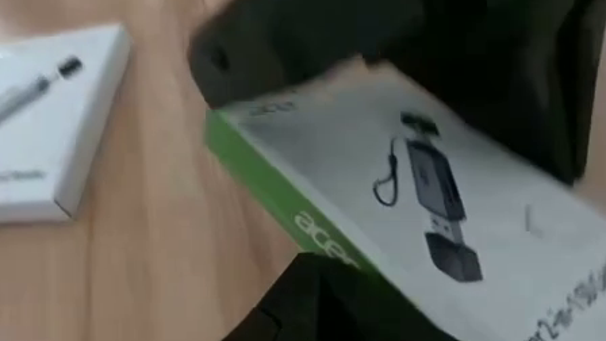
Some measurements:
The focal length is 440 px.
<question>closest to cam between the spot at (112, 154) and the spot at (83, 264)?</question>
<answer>the spot at (83, 264)</answer>
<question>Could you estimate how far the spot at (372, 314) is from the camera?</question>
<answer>0.071 m</answer>
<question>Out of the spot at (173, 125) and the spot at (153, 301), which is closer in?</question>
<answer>the spot at (153, 301)</answer>
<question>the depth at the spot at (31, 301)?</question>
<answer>0.144 m</answer>
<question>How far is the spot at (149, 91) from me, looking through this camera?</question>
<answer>0.208 m</answer>
